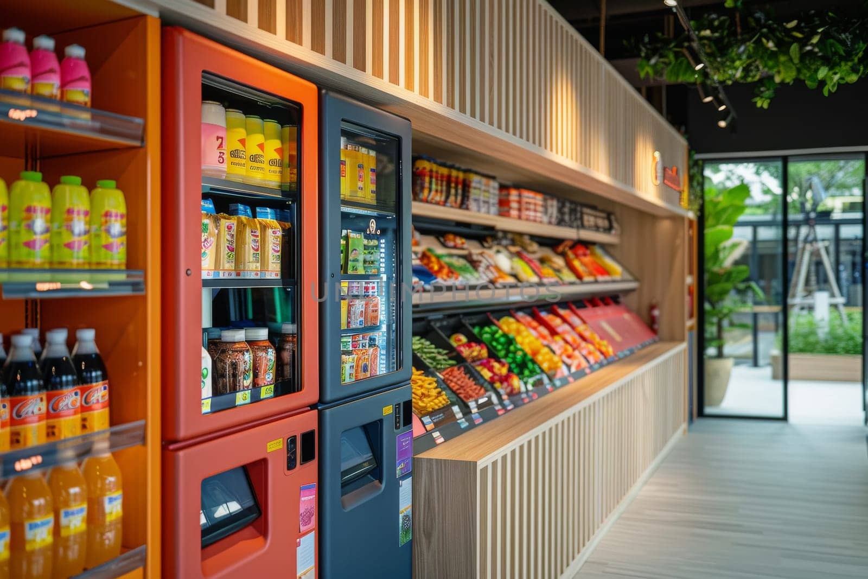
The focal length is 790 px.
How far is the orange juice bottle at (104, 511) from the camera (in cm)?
169.3
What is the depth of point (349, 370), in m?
2.506
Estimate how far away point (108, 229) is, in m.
1.691
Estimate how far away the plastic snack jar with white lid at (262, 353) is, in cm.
217.4
